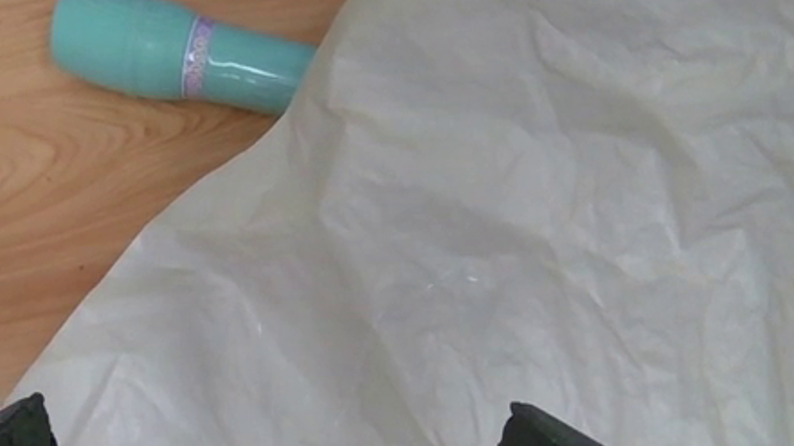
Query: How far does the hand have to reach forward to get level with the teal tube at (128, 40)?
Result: 0.227 m
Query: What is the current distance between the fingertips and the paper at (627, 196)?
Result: 0.273 m
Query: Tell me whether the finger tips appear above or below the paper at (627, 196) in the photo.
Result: below
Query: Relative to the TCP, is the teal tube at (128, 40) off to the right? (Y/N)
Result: N
